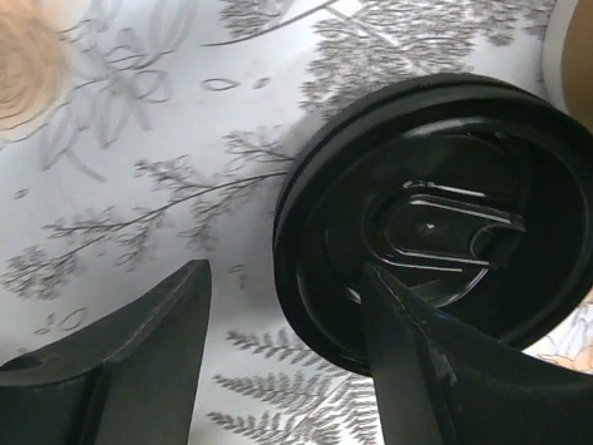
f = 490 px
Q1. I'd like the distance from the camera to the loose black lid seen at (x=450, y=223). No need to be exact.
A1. 6 inches or so.

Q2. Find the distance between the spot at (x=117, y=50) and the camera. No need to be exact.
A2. Roughly 5 inches.

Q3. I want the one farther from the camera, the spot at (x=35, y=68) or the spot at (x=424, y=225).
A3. That would be the spot at (x=424, y=225).

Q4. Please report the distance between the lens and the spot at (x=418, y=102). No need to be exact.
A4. The camera is 5 inches from the spot at (x=418, y=102).

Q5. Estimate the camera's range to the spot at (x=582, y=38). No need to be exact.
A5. 5 inches, roughly.

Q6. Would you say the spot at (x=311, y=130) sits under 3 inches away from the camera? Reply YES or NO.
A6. NO

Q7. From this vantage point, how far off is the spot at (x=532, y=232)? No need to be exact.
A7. Around 6 inches.

